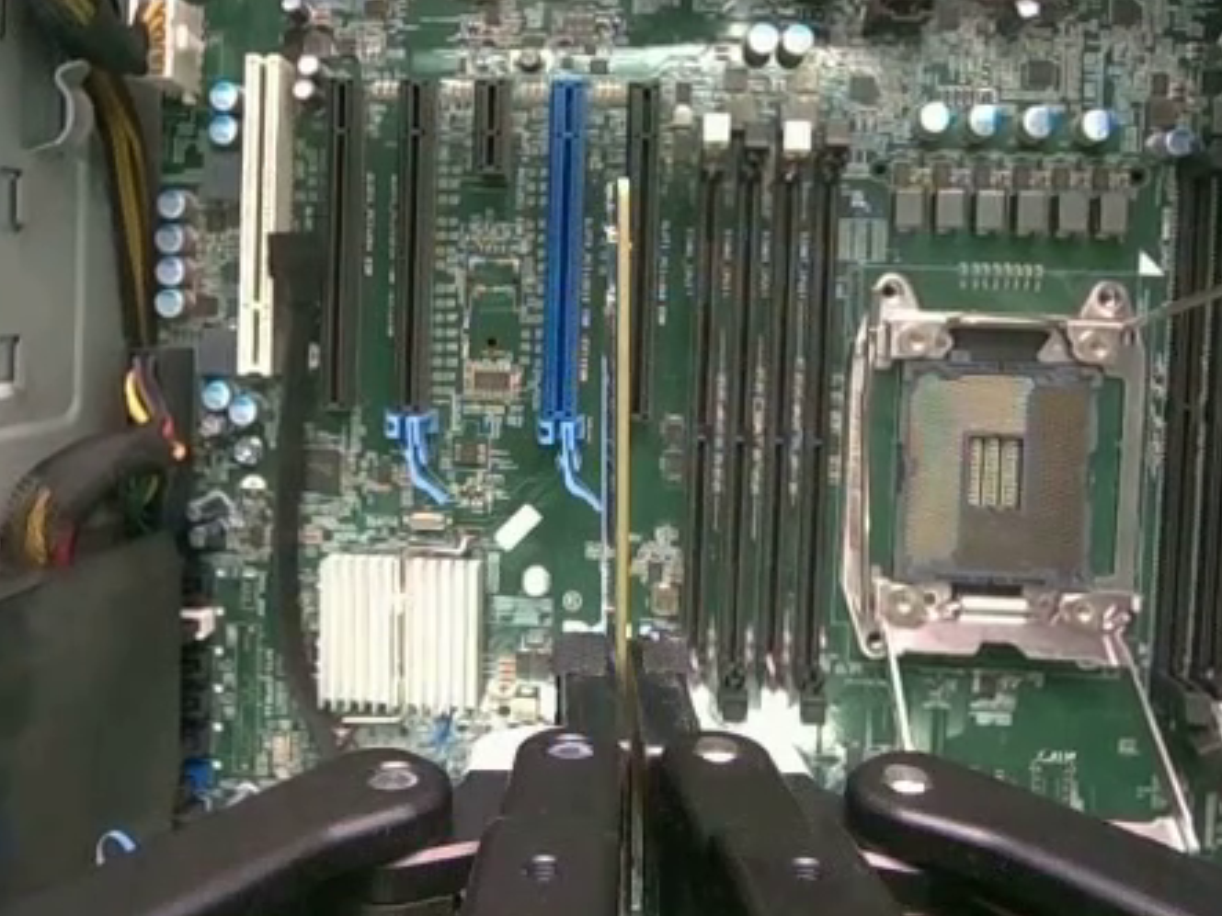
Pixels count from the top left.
Q: Splitting the image down the middle and listing items per half, on which half's list, left or right, does the processor chip located at [994, 437] appear?
A: right
Q: If the robot was trying to centre the processor chip located at [994, 437], did its aim overshoot to the left?
A: yes
